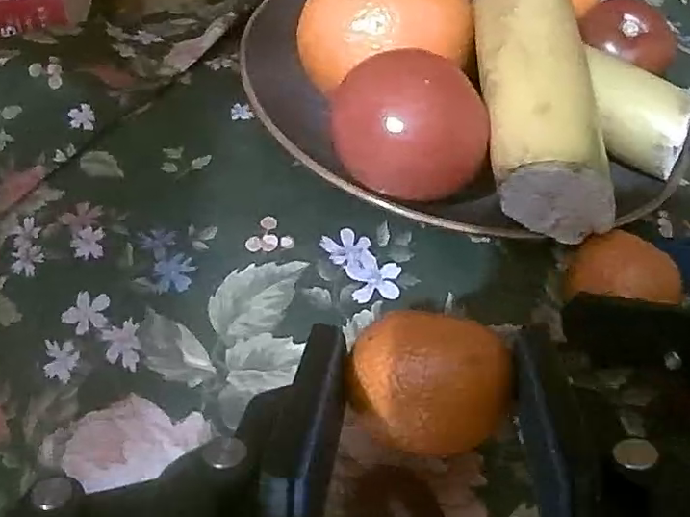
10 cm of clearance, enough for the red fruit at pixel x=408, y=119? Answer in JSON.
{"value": true}

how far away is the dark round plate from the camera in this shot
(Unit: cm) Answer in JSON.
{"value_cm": 21.4}

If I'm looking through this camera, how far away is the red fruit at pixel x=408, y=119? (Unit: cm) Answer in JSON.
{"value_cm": 16.2}

